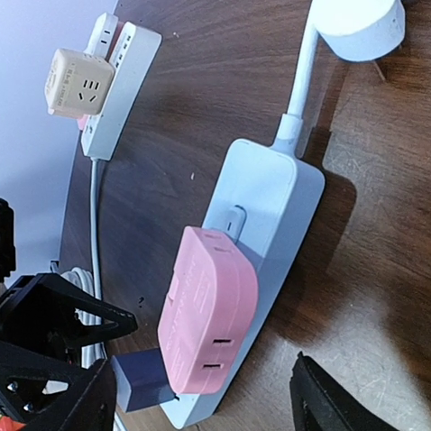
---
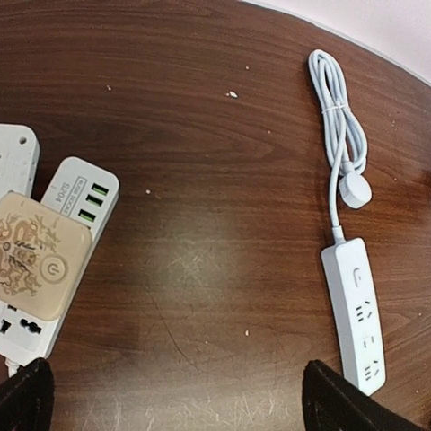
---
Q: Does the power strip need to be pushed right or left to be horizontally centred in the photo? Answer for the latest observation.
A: Left
